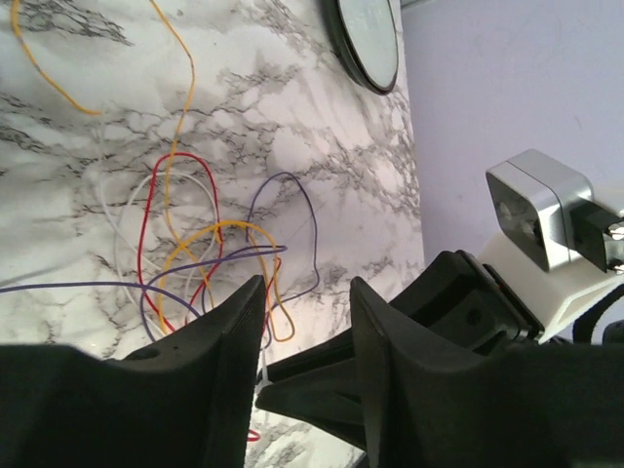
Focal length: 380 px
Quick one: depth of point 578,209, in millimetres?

143 millimetres.

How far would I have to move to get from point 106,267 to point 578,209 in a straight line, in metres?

0.228 metres.

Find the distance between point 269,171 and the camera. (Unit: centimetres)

34.1 centimetres.

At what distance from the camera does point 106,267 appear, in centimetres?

21.2 centimetres.

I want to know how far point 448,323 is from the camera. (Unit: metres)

0.170 metres.

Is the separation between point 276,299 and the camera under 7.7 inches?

No.

